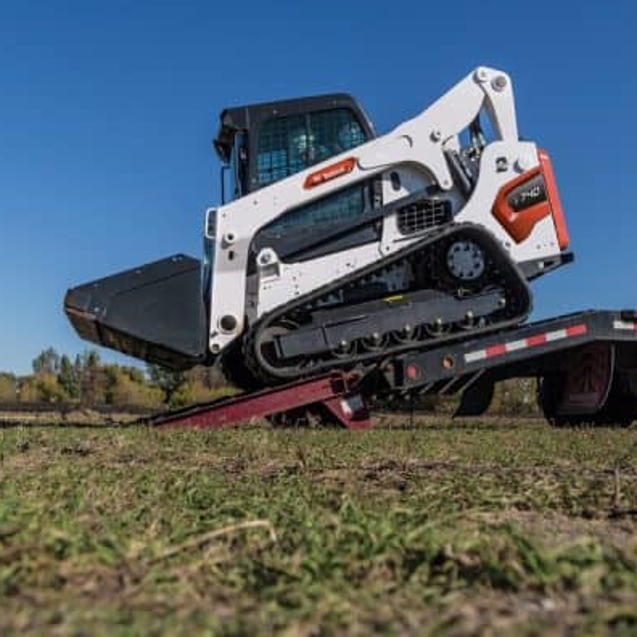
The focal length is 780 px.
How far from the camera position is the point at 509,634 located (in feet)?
4.66

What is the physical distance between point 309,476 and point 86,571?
214 centimetres

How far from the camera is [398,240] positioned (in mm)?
8993

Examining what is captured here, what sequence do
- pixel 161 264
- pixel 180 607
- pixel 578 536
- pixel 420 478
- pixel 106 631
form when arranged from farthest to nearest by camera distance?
pixel 161 264 > pixel 420 478 > pixel 578 536 > pixel 180 607 > pixel 106 631

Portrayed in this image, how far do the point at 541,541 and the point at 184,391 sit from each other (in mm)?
26343

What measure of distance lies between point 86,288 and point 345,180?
309 cm

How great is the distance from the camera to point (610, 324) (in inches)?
355

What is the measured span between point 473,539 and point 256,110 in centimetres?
771

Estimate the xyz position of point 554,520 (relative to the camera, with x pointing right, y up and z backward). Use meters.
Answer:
(0.83, -0.71, -2.73)

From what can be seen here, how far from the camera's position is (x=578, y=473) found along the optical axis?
13.0ft

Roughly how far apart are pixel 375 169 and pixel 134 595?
25.3ft

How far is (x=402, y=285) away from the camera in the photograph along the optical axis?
9.07 m

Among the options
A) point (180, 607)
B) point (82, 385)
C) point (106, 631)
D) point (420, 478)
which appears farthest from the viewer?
point (82, 385)

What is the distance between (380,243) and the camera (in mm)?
8957

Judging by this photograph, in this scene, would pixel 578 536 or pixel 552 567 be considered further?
pixel 578 536

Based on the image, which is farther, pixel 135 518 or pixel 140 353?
pixel 140 353

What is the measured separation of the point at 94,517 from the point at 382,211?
22.4 ft

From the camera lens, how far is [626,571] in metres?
1.87

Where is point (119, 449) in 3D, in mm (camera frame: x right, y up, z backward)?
(-1394, -919, -5444)

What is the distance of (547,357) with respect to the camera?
9.79 m

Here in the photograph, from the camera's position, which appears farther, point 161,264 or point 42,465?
point 161,264

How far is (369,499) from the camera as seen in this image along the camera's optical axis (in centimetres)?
312

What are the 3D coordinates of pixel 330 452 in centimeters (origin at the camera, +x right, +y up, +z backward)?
(8, -94, -543)
